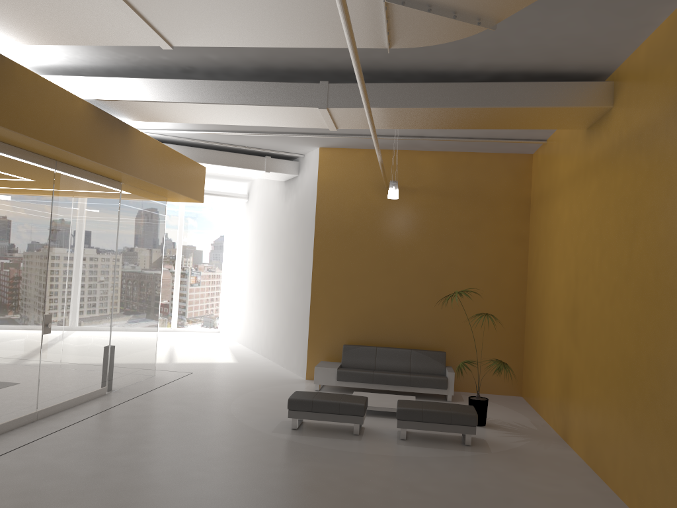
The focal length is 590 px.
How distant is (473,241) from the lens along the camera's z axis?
1101 centimetres

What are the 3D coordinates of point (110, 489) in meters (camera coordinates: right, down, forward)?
(-2.04, 2.11, 5.24)

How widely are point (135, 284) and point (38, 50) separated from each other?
4069 millimetres

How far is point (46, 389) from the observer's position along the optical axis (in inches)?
297

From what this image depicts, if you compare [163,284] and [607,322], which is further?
[163,284]

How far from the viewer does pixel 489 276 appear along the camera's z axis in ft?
35.9

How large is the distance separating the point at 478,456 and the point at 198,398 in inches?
174

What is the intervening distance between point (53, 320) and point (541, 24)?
670cm

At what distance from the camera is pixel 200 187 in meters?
11.2

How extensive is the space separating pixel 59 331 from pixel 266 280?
22.1 feet

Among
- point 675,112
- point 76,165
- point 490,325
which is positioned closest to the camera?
point 675,112

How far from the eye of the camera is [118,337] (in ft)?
30.6

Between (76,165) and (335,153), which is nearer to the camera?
(76,165)

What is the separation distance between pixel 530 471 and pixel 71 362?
19.9ft

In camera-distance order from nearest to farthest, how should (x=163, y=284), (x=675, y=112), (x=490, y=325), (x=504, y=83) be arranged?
(x=675, y=112) < (x=504, y=83) < (x=490, y=325) < (x=163, y=284)

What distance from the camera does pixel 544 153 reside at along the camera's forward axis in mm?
9975

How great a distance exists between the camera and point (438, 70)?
6.89m

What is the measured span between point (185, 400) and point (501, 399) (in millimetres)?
5426

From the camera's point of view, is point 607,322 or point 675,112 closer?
point 675,112

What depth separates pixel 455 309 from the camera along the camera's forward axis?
11.0m

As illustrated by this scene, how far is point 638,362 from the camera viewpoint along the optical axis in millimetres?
5482

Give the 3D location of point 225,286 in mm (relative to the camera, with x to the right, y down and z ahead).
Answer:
(-3517, 1021, 18293)

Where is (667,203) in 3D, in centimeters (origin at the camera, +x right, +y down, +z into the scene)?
(283, -44, 505)
